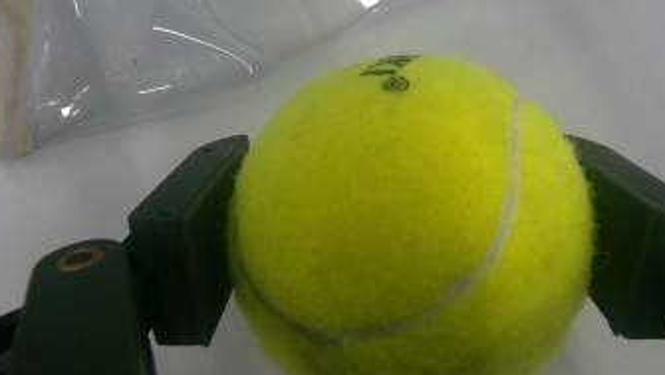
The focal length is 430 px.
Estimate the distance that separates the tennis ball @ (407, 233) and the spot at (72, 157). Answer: Straight line: 11.1 cm.
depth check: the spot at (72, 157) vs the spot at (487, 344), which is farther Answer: The more distant is the spot at (72, 157).
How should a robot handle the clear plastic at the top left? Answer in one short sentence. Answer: Pinch it gently by an edge so that it doesn't tear.
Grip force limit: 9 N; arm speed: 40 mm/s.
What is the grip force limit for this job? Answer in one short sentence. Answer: The grip force limit is 9 N.
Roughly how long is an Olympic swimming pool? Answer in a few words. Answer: About 50 metres
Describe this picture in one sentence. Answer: A yellow tennis ball sits between two dark gripper fingers above a pale surface, with some clear plastic behind it.
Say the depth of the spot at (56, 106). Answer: Its depth is about 13.2 cm.
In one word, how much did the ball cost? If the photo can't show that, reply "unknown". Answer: Unknown
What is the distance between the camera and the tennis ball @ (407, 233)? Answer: About 6.1 cm.
